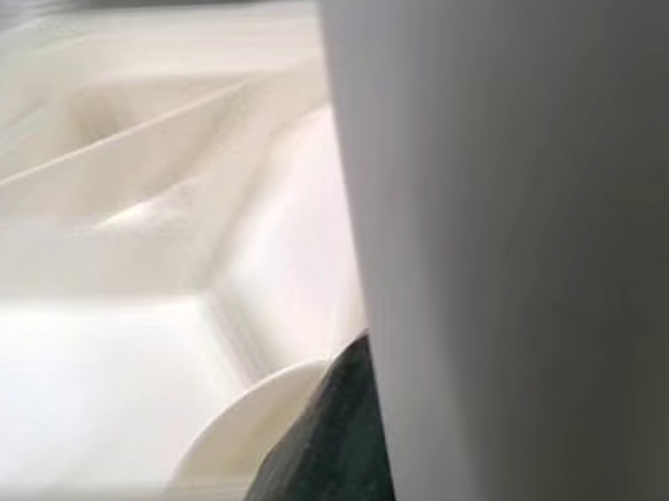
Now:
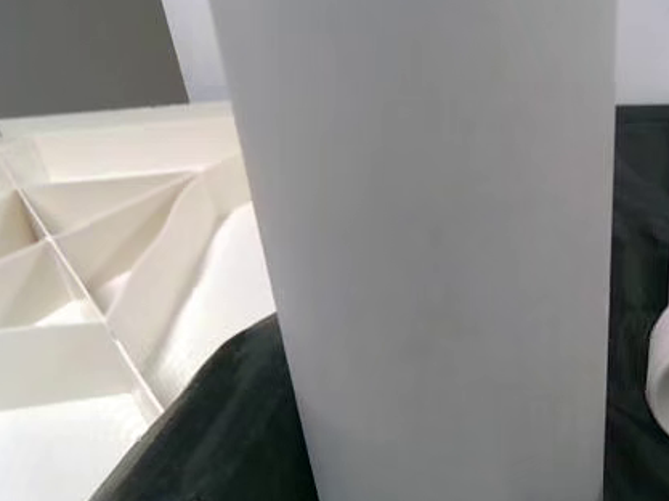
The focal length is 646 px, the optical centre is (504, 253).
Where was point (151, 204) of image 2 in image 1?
[218, 106]
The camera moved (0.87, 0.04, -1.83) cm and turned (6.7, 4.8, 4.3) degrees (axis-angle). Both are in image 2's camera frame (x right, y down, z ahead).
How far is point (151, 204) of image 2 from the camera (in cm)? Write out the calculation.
Same point in image 1: (218, 106)
Lens distortion: small
Without the rotation = (218, 106) rotated by (-6.7, -4.8, -4.3) degrees = (149, 203)
Disparity in x = 149 − 151 = -2 px, too small to triangulate
Depth by eye ≈ 37.1 cm
